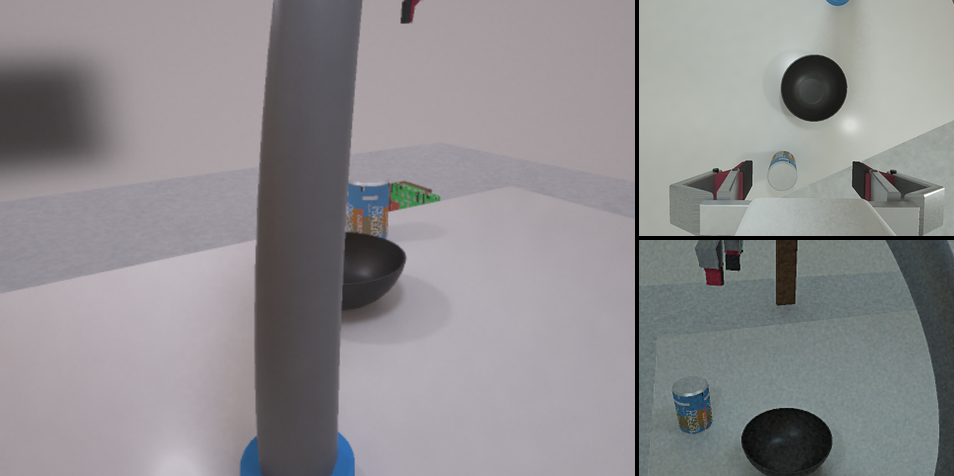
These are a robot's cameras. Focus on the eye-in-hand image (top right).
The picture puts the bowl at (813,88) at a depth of 50.9 centimeters.
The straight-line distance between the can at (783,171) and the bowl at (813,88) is 25.3 centimeters.
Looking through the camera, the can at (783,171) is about 41.1 centimeters away.
